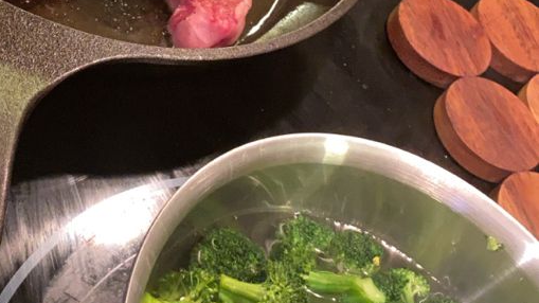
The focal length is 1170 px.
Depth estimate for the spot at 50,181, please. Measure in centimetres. Approx. 56.4 cm
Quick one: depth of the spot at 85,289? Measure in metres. Approx. 0.541 m
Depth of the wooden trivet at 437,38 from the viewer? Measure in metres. Approx. 0.685 m
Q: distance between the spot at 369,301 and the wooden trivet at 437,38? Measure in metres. Approx. 0.203 m
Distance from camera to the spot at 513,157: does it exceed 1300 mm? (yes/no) No
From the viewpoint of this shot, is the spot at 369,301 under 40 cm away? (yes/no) No
